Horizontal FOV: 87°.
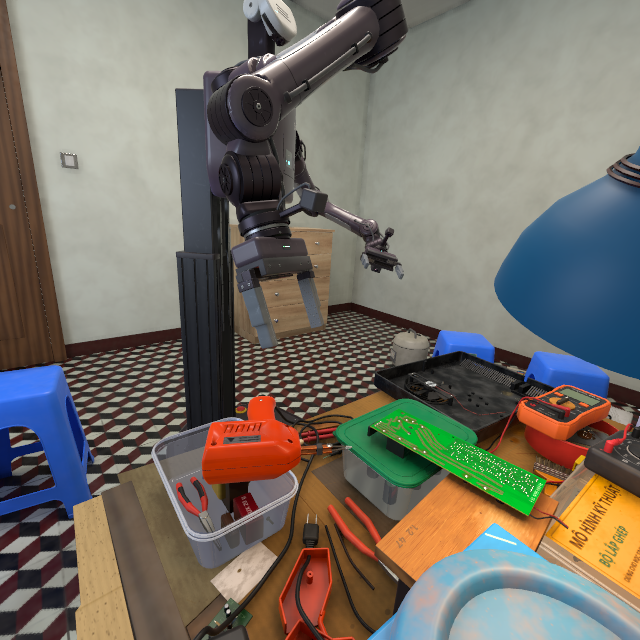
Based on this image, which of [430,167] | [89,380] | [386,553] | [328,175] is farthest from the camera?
[328,175]

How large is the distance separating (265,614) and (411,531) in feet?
0.62

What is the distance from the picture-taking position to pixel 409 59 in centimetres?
303.5

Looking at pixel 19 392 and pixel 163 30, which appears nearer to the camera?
pixel 19 392

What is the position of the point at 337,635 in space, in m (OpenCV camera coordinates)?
(0.019, 0.342, 0.365)

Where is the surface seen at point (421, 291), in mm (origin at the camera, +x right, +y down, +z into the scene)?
(987, -277, 3274)

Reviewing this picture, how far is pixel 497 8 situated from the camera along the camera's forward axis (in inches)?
96.35

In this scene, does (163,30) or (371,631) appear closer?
(371,631)

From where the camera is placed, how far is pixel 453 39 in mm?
2716

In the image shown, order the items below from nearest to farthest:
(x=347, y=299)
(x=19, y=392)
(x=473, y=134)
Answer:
(x=19, y=392), (x=473, y=134), (x=347, y=299)

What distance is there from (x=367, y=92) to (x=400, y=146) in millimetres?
728

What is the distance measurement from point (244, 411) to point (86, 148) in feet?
6.67

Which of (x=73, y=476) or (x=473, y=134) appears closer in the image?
(x=73, y=476)

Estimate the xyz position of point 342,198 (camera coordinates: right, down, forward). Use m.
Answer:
(0.238, -1.285, 3.561)

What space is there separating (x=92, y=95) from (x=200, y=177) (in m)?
1.92

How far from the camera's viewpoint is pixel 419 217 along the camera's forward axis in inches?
125.15

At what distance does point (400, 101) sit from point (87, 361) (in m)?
3.43

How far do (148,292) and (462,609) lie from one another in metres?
2.80

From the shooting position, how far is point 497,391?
0.93m

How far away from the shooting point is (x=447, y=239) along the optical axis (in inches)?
117.81

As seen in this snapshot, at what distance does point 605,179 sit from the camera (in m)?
0.19

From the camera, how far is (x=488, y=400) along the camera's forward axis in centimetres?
87.5

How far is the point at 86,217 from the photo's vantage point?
2236 mm
